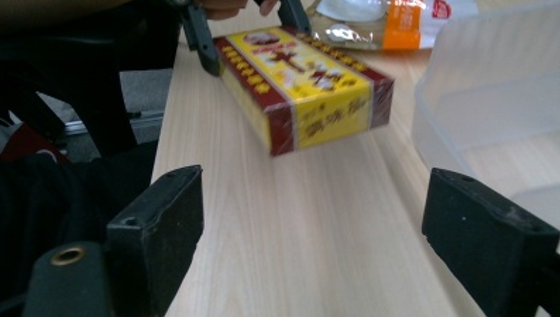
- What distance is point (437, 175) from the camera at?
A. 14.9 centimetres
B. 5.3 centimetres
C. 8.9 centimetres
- C
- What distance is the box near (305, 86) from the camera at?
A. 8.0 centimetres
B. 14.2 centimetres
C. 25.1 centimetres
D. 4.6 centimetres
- B
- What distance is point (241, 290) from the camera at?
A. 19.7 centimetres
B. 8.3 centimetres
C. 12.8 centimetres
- A
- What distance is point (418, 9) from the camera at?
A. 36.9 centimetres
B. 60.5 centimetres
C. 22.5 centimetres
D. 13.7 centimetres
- A
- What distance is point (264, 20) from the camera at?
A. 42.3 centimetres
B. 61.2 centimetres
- A
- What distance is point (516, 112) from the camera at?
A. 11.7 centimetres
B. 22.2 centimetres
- B
